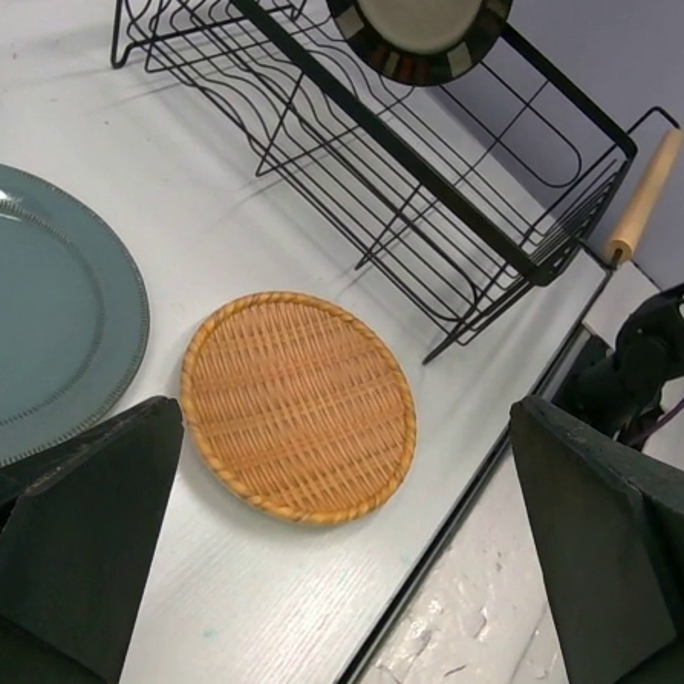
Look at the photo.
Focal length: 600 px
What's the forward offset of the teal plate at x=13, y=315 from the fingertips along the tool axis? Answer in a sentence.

The remaining forward travel before the fingers are even with the teal plate at x=13, y=315 is 6.1 in.

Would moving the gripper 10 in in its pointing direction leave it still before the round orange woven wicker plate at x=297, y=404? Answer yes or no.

no

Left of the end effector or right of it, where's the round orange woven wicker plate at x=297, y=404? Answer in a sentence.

From the hand's current position, the round orange woven wicker plate at x=297, y=404 is to the left.

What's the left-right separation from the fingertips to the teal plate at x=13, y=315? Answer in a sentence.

Seen from the wrist camera, the teal plate at x=13, y=315 is offset from the fingertips by 8.3 in to the left.

